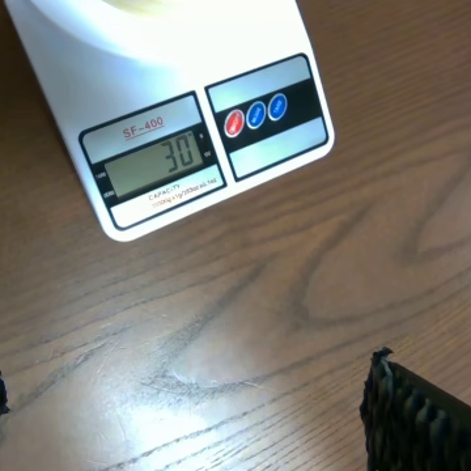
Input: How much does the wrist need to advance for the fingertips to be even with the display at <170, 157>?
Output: 155 mm
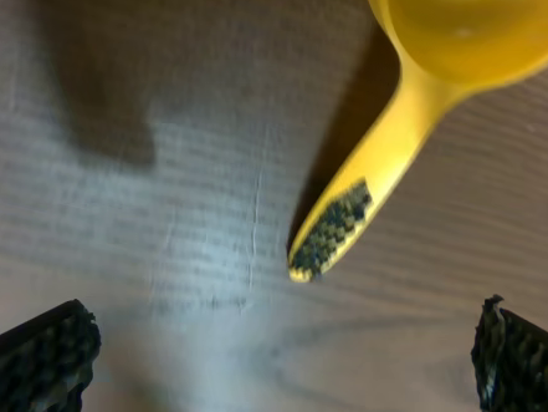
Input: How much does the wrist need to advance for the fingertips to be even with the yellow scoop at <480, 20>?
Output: 63 mm
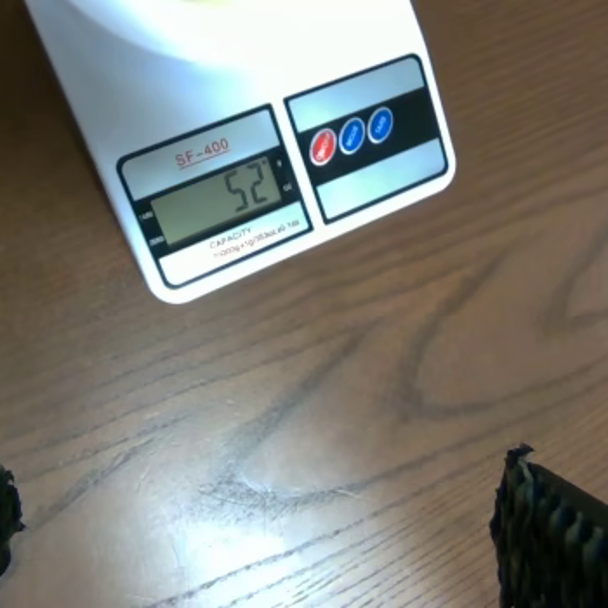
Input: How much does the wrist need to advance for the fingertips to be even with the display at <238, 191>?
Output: 154 mm
